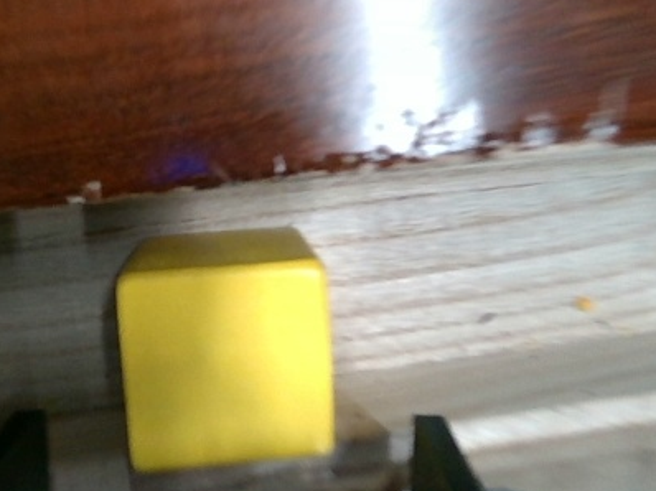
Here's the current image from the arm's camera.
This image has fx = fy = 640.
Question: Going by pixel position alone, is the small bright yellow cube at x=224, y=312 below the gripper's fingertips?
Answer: No.

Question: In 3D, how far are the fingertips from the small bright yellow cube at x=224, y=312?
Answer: The gap is 1.5in.

